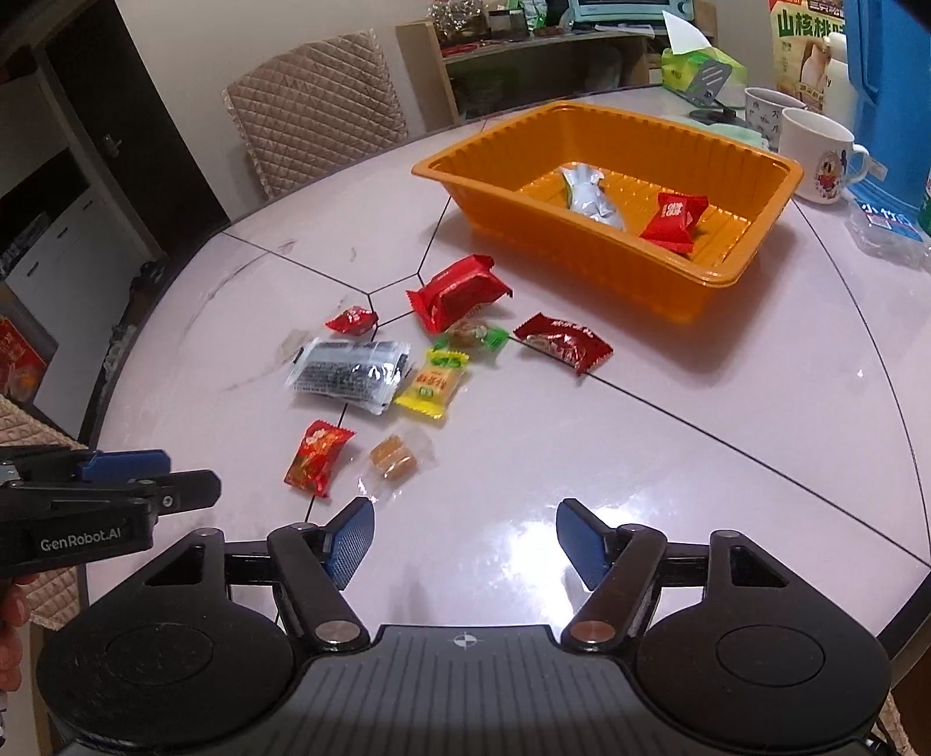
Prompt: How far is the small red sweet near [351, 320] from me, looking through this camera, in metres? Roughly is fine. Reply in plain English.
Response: The distance from the camera to the small red sweet near [351, 320] is 0.30 metres.

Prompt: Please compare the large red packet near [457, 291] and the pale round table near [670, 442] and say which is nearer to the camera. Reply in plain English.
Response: For the large red packet near [457, 291] versus the pale round table near [670, 442], closer to the camera is the pale round table.

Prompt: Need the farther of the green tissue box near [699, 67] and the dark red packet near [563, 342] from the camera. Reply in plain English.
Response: Of the two, the green tissue box near [699, 67] and the dark red packet near [563, 342], the farther is the green tissue box.

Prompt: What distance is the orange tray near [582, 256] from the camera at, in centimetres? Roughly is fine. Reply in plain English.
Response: Relative to the camera, the orange tray near [582, 256] sits at a depth of 28 centimetres.

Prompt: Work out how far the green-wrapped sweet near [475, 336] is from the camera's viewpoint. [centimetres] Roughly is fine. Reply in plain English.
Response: Along the camera's viewing axis, the green-wrapped sweet near [475, 336] is 27 centimetres out.

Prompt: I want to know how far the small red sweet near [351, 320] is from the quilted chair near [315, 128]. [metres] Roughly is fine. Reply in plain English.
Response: The small red sweet near [351, 320] and the quilted chair near [315, 128] sit about 0.99 metres from each other.

